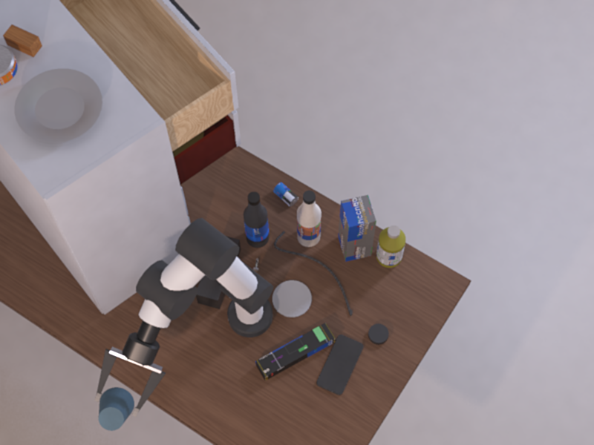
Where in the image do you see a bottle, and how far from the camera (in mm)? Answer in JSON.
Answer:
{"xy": [308, 220], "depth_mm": 2478}

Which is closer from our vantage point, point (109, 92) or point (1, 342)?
point (109, 92)

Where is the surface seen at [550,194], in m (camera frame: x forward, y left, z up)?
(3.556, -0.895, 0.098)

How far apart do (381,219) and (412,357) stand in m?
1.093

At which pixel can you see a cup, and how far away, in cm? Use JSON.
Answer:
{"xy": [115, 408], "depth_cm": 207.9}

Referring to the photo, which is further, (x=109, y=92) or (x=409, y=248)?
(x=409, y=248)

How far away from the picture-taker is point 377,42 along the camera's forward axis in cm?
384.1

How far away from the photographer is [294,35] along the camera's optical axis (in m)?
3.858

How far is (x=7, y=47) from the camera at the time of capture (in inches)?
81.64

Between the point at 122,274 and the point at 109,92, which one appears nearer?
the point at 109,92

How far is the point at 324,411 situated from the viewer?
7.947ft

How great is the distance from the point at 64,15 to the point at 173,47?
262mm

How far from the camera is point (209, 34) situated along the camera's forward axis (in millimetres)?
3862

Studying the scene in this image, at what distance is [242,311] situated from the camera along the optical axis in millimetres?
2408

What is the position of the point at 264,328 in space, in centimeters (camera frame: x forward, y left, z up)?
(248.1, 8.0, -26.1)

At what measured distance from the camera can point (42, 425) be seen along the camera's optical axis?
3.208 metres

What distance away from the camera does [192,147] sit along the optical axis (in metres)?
2.233

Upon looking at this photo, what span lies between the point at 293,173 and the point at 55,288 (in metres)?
1.246

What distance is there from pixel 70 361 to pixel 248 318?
108.0 centimetres
